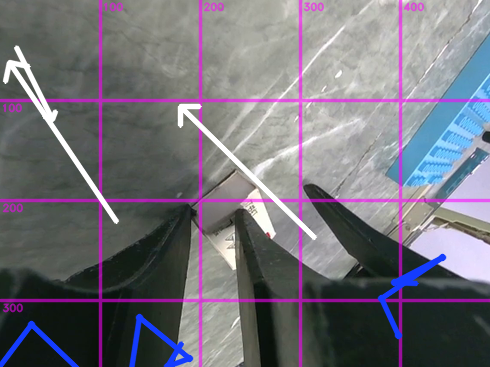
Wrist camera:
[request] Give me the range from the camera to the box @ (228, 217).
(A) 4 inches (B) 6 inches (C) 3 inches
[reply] B
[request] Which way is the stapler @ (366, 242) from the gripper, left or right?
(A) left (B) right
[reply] B
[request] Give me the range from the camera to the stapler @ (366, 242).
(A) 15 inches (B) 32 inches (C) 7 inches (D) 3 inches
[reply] C
